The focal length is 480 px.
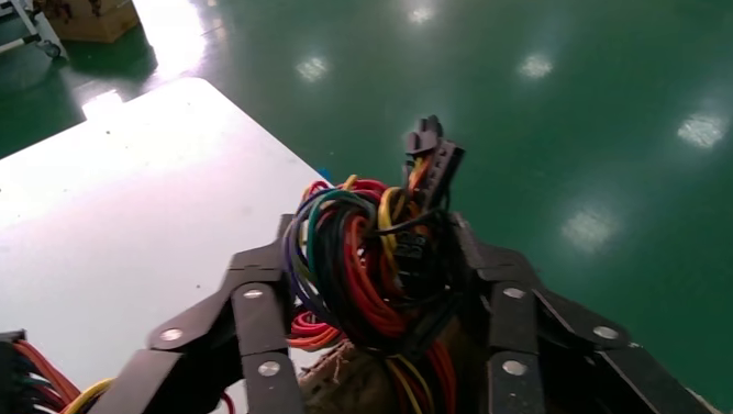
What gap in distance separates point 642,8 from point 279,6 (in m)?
1.752

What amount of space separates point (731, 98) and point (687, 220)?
2.159ft

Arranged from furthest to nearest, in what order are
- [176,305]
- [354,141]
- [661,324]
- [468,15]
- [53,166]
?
[468,15] > [354,141] > [661,324] > [53,166] > [176,305]

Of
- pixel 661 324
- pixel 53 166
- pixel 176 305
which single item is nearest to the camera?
pixel 176 305

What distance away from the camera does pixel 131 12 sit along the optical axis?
2548 mm

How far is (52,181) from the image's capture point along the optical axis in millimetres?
653

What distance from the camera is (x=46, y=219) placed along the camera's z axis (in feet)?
1.978

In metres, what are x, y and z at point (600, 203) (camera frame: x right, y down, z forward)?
(0.680, -0.008, 1.437)

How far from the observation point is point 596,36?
208.9cm

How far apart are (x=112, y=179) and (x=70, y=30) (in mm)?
2418

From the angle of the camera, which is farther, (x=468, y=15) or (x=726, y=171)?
(x=468, y=15)

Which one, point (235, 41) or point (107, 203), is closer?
point (107, 203)

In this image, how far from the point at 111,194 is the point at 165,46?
6.819 feet

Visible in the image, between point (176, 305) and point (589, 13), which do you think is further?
point (589, 13)

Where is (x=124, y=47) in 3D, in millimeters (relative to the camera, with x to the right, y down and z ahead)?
(-1260, -830, 2442)

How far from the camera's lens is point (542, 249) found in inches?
52.72

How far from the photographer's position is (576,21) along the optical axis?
2.189 metres

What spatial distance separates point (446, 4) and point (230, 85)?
114.6 centimetres

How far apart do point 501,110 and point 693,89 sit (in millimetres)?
681

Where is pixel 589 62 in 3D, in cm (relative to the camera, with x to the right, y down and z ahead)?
(87.8, -57.2, 196.2)

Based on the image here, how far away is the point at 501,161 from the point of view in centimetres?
159.6

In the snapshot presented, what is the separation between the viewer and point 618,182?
1.494 meters

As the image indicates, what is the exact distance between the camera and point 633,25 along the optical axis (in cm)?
212.8
